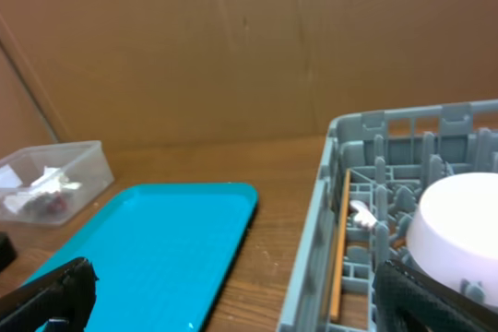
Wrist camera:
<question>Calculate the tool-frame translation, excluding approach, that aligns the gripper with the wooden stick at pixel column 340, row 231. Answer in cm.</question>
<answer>12.3 to the right; 14.6 down</answer>
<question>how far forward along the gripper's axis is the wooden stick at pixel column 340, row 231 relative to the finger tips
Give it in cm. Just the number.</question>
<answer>21.5</answer>
